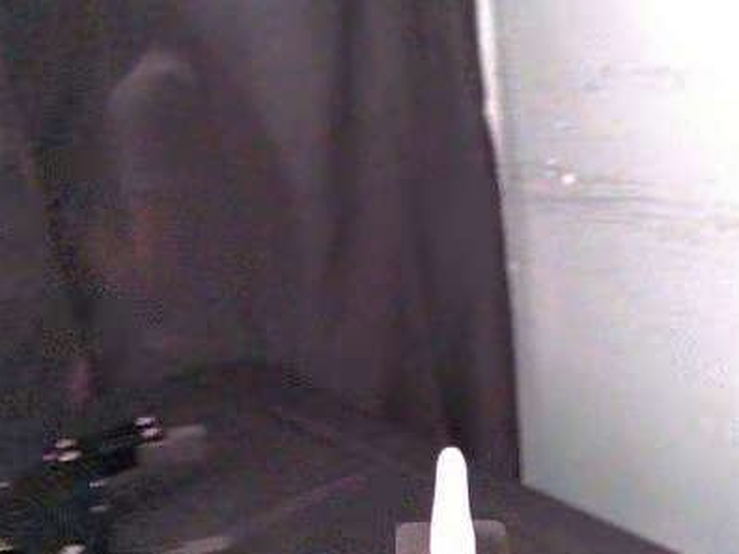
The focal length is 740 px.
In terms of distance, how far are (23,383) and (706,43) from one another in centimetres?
76.1

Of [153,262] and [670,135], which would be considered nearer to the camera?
[670,135]

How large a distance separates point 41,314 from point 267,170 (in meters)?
0.28

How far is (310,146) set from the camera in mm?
849

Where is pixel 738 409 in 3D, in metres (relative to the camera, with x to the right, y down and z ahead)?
(0.370, 0.133, 0.721)

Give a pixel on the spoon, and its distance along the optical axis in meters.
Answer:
(450, 540), 0.143 meters

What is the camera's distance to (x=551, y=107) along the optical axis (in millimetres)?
815

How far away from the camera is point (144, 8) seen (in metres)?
0.76

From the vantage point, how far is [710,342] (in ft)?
2.39

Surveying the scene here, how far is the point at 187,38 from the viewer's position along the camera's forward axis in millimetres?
782

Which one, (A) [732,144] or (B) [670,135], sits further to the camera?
(B) [670,135]

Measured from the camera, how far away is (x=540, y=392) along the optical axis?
931mm

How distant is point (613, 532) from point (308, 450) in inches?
10.79

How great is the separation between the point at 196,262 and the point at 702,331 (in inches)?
21.68

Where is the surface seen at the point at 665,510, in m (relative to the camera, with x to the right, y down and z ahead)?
(0.336, 0.265, 0.820)

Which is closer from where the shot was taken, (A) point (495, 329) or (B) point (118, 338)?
(B) point (118, 338)

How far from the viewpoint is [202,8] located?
780mm

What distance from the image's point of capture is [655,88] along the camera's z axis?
709 mm
